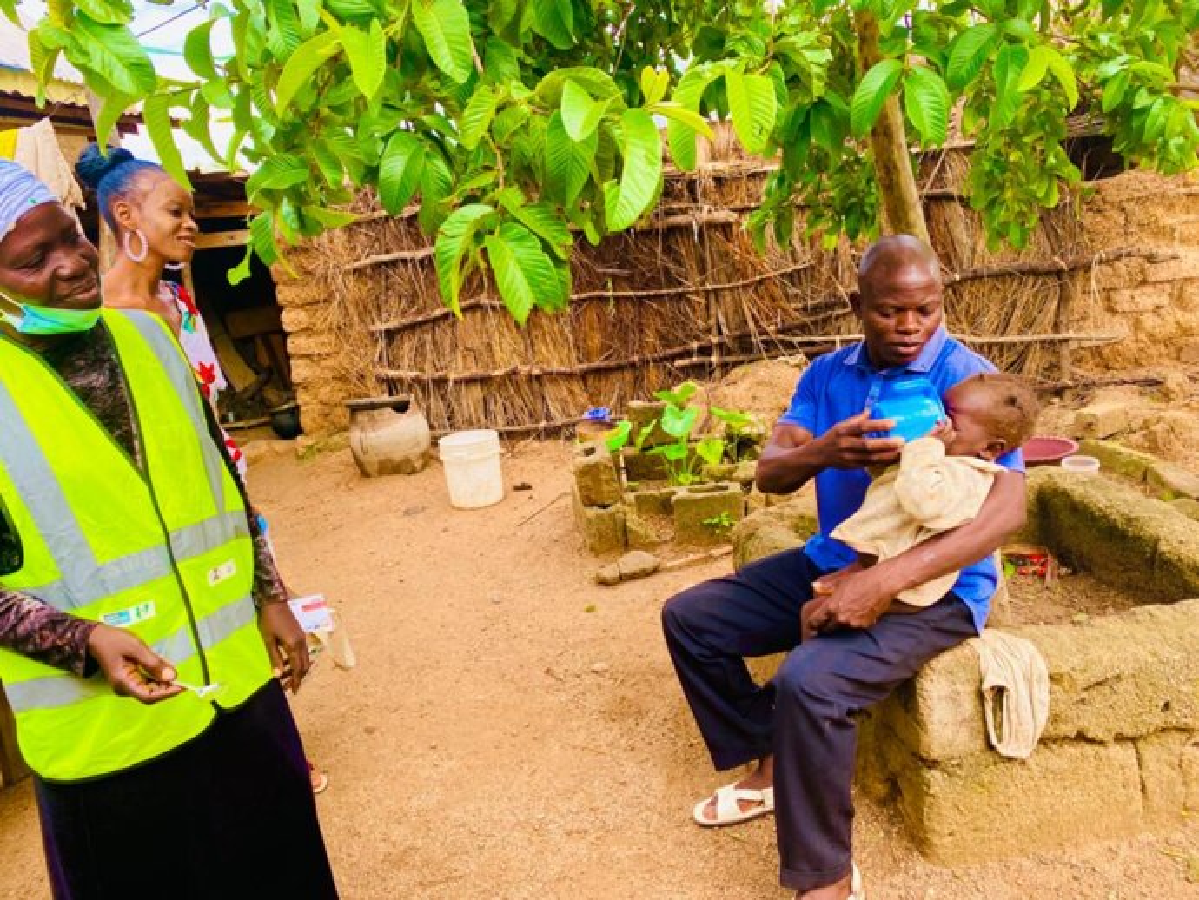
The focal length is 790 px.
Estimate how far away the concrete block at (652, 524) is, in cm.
471.9
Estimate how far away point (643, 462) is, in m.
5.438
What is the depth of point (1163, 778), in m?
2.047
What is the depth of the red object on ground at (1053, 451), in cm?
461.3
